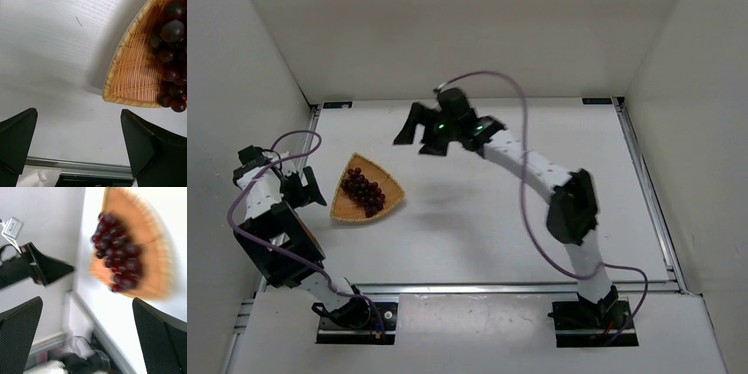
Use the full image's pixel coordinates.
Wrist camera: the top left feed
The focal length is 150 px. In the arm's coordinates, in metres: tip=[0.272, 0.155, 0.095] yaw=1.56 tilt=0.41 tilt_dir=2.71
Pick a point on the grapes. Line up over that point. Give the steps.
Grapes: pixel (184, 58)
Going straight down, the gripper lands at: (70, 77)
Error right in the picture ≈ 0.126 m
Error up in the picture ≈ 0.039 m
Picture right, in the arm's axes = (cos(yaw), sin(yaw)) = (cos(1.56), sin(1.56)) = (0.011, 1.000)
Picture up, in the arm's axes = (-sin(yaw), cos(yaw)) = (-1.000, 0.011)
Move = error right × picture right + error up × picture up = 0.126 × (0.011, 1.000) + 0.039 × (-1.000, 0.011) = (-0.038, 0.126) m
Target = tip + move = (0.272, 0.155) + (-0.038, 0.126) = (0.234, 0.281) m
Distance to move = √((-0.038)² + 0.126²) = 0.132 m
Lined up already (within 0.02 m)? 0.132 ≥ 0.02, so no
